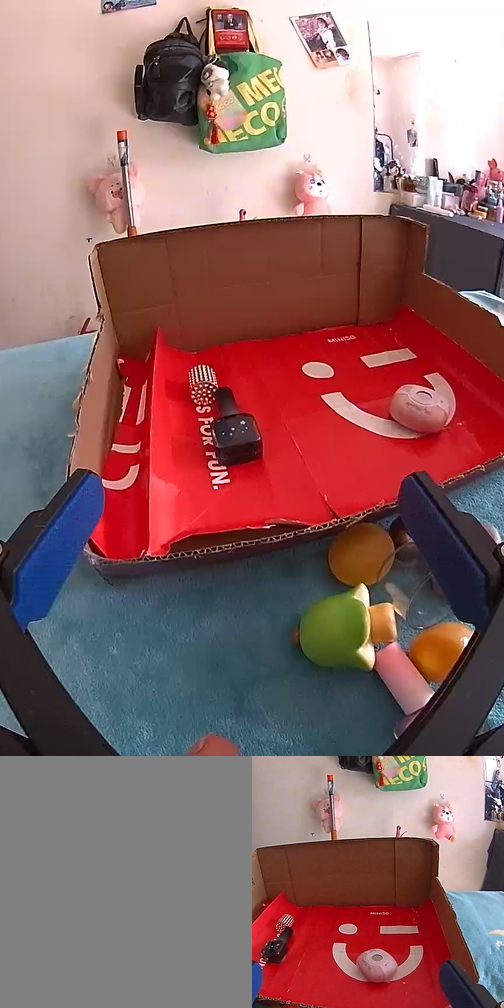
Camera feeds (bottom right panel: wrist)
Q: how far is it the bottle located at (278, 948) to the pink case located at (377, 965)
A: My estimate is 147 mm.
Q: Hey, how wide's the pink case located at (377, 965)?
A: Somewhere near 47 mm.
